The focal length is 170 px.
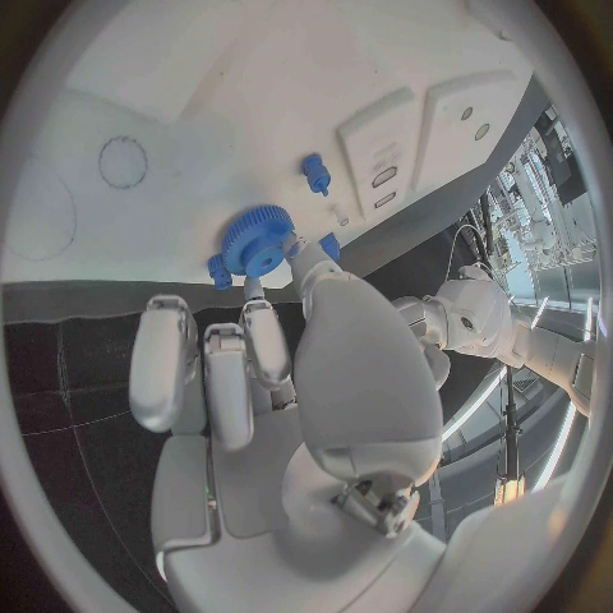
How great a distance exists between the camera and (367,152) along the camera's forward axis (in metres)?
0.09

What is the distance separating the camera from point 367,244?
0.29 metres

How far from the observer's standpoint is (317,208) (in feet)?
0.47

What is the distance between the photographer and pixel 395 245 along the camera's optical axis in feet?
1.27

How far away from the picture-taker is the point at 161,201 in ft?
0.22

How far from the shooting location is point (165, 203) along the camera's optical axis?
0.229ft

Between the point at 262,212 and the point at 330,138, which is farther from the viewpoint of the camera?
the point at 262,212

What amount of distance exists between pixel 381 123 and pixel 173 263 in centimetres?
16.5

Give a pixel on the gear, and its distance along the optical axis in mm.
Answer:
[259, 242], 119 mm

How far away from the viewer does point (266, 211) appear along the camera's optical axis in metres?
0.11

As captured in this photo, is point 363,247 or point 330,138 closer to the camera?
point 330,138

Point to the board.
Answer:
[192,116]

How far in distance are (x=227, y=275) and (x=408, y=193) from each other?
21.2 cm

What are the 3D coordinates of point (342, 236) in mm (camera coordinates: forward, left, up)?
(219, -57, 74)

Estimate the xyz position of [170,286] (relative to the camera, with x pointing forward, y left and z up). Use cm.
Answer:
(13.8, 12.5, 1.5)

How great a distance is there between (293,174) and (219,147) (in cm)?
5.0

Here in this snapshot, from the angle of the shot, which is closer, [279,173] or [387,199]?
[279,173]

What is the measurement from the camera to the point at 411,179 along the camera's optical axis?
14.2cm

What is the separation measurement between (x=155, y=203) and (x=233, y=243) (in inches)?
2.16
